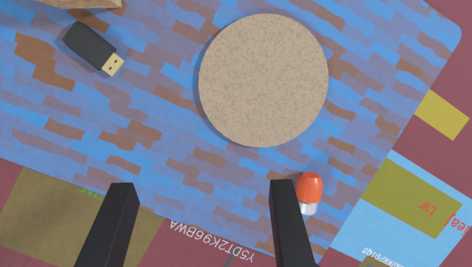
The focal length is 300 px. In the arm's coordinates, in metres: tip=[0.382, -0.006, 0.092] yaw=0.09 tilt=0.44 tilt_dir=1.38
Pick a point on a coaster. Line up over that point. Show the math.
Coaster: pixel (263, 80)
Where the gripper would land: (198, 131)
Gap right in the image ≈ 0.051 m
Gap up in the image ≈ 0.039 m
Image right, in the arm's axes = (cos(yaw), sin(yaw)) = (cos(0.09), sin(0.09)) = (0.996, 0.090)
Image up, in the arm's axes = (-sin(yaw), cos(yaw)) = (-0.090, 0.996)
Move = gap right · image right + gap up · image up = 0.051 · (0.996, 0.090) + 0.039 · (-0.090, 0.996) = (0.047, 0.043) m
New position = tip + move = (0.382, -0.006) + (0.047, 0.043) = (0.429, 0.037) m
Distance to move = √(0.047² + 0.043²) = 0.064 m
Lined up to begin with (within 0.02 m)? 0.064 ≥ 0.02, so no
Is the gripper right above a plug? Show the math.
Plug: pixel (93, 48)
Where the gripper would land: (198, 131)
Gap right in the image ≈ -0.066 m
Gap up in the image ≈ 0.064 m
Image right, in the arm's axes = (cos(yaw), sin(yaw)) = (cos(0.09), sin(0.09)) = (0.996, 0.090)
Image up, in the arm's axes = (-sin(yaw), cos(yaw)) = (-0.090, 0.996)
Move = gap right · image right + gap up · image up = -0.066 · (0.996, 0.090) + 0.064 · (-0.090, 0.996) = (-0.071, 0.058) m
New position = tip + move = (0.382, -0.006) + (-0.071, 0.058) = (0.311, 0.052) m
Distance to move = √((-0.071)² + 0.058²) = 0.092 m
Lined up (within 0.02 m)? 0.092 ≥ 0.02, so no
